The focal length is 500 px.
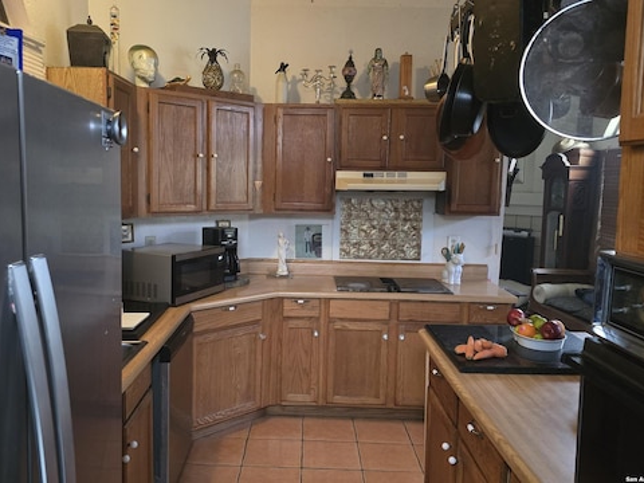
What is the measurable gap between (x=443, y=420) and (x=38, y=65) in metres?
2.39

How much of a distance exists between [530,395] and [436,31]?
302 centimetres

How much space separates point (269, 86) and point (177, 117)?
100cm

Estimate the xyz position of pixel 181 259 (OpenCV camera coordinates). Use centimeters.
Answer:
(-81, 10, 283)

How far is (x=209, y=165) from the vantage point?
3234 mm

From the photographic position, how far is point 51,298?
787 millimetres

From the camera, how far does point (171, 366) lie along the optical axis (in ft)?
7.41

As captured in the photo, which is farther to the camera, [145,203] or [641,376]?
[145,203]

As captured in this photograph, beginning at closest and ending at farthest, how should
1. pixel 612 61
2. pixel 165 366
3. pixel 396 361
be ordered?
pixel 612 61, pixel 165 366, pixel 396 361

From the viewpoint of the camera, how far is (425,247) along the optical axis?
3.99 metres

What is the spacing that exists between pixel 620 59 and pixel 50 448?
171 cm

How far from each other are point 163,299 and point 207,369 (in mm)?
544

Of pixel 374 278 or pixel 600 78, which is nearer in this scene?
pixel 600 78

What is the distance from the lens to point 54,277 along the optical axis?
851mm

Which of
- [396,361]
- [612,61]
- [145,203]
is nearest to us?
[612,61]

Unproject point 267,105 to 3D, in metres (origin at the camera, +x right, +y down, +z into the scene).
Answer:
(-0.39, -0.97, 3.53)

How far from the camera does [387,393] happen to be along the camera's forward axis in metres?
3.44

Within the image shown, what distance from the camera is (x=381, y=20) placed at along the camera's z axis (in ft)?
12.5

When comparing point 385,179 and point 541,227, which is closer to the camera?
point 385,179

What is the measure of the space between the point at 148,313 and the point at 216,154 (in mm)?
1215

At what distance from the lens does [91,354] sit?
1.04 meters

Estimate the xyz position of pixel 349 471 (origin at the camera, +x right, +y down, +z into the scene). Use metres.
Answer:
(0.15, 1.31, 2.85)

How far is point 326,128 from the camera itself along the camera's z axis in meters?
3.56
